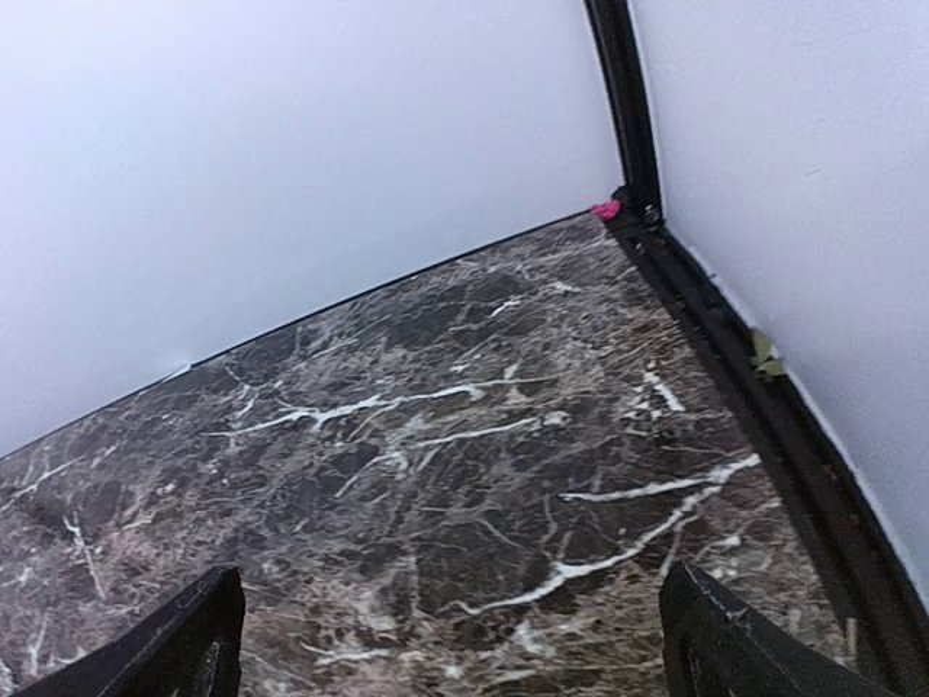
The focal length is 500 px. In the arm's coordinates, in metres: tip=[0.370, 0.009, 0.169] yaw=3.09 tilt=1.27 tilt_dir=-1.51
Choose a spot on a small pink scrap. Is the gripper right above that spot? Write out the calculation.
Small pink scrap: at (606, 211)
Spot straight below the gripper: (566, 683)
Offset right in the image ≈ 0.103 m
Offset up in the image ≈ 0.397 m
Image right, in the arm's axes = (cos(yaw), sin(yaw)) = (cos(3.09), sin(3.09)) = (-0.999, 0.052)
Image up, in the arm's axes = (-sin(yaw), cos(yaw)) = (-0.052, -0.999)
Move = offset right · image right + offset up · image up = 0.103 · (-0.999, 0.052) + 0.397 · (-0.052, -0.999) = (-0.124, -0.391) m
Target = tip + move = (0.370, 0.009) + (-0.124, -0.391) = (0.246, -0.382) m
Distance to move = √((-0.124)² + (-0.391)²) = 0.410 m
Lined up (within 0.02 m)? 0.410 ≥ 0.02, so no
